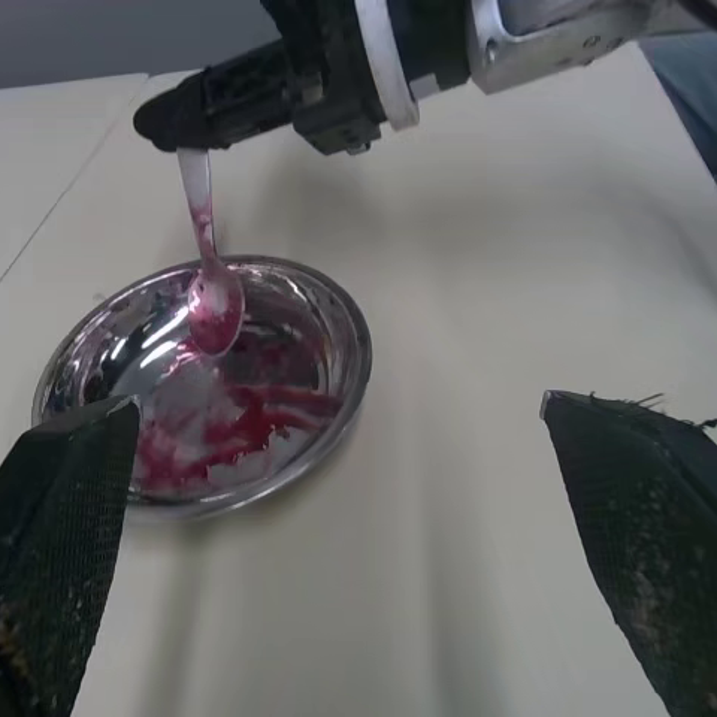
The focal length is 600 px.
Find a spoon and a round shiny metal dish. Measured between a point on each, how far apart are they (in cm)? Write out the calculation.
Spoon: at (214, 299), depth ≈ 26.5 cm
Round shiny metal dish: at (238, 424), depth ≈ 23.8 cm
Difference across the image ≈ 5.5 cm
Depth difference = 26.5 - 23.8 = 2.7 cm
Total distance = √(difference across the image² + depth difference²) = √(5.5² + 2.7²) = 6.1 cm
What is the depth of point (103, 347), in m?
0.263
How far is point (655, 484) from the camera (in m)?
0.071
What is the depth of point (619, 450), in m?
0.078
